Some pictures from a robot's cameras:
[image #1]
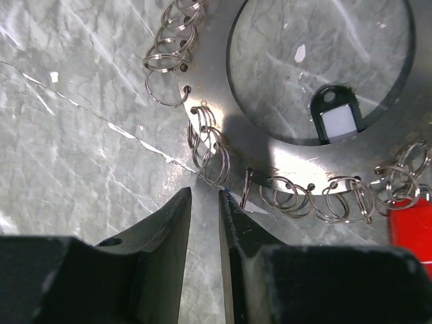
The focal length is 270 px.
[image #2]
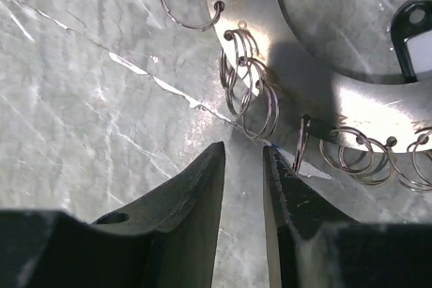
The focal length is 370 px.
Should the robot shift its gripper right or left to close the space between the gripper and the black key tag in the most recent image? right
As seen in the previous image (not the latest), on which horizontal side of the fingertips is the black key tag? right
